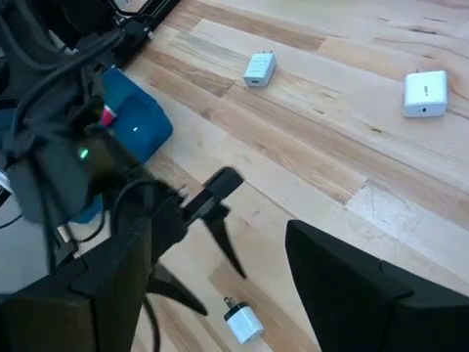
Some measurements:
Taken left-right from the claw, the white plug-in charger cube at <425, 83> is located 26 cm to the right.
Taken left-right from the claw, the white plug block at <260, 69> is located 10 cm to the right.
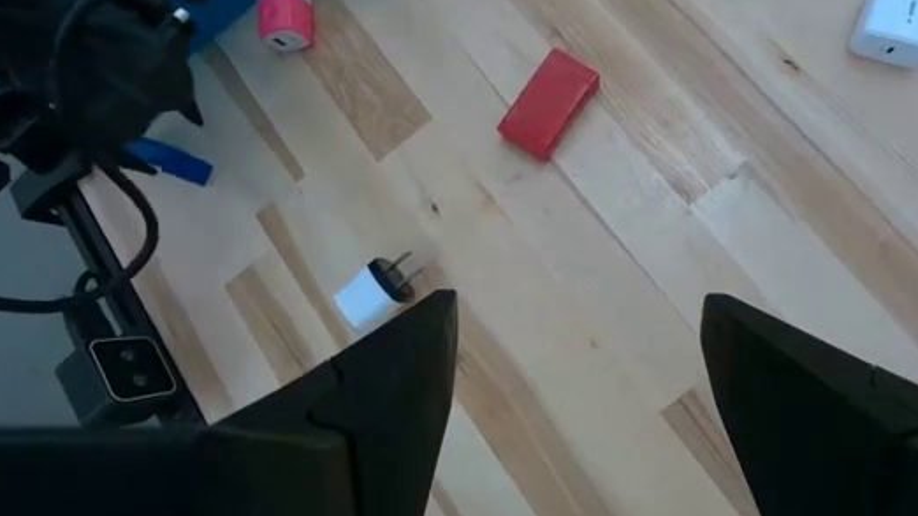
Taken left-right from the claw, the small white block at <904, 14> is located 19 cm to the right.
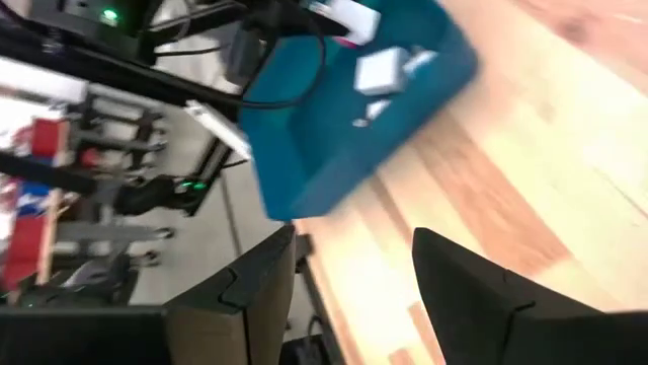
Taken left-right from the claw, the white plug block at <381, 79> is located 4 cm to the right.
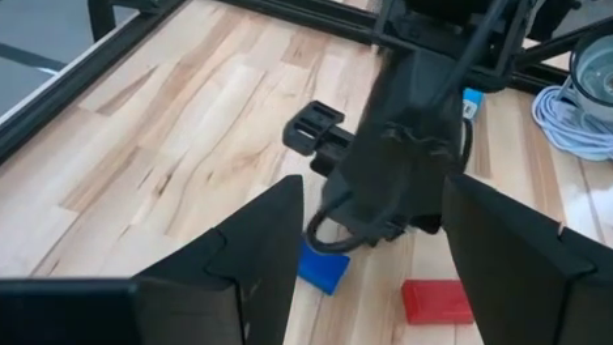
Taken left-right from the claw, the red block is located 7 cm to the right.
